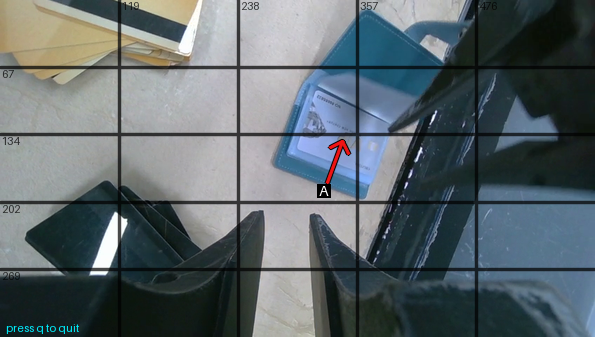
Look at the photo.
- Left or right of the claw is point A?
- Right for point A.
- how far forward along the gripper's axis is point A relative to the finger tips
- Looks like 123 millimeters.
